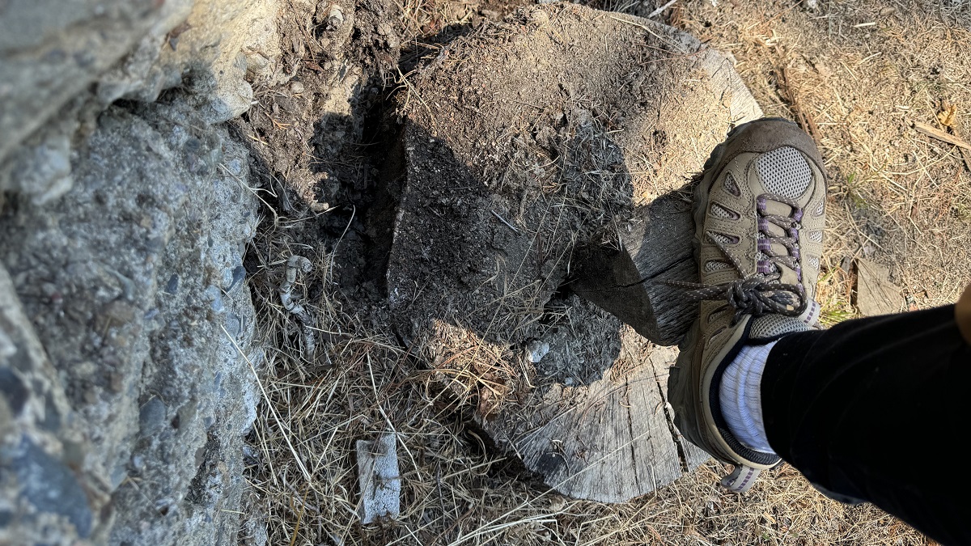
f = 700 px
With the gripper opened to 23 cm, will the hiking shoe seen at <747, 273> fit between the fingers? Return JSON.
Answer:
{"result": true}
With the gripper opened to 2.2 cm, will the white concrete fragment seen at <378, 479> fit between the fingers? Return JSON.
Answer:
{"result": false}
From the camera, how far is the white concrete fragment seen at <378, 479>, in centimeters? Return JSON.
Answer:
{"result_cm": 56}
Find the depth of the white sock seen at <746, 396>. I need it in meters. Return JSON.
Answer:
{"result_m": 0.49}
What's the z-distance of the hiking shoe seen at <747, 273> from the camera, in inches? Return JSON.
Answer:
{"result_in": 22}
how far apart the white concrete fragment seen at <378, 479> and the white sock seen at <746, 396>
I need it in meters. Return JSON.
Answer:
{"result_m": 0.29}
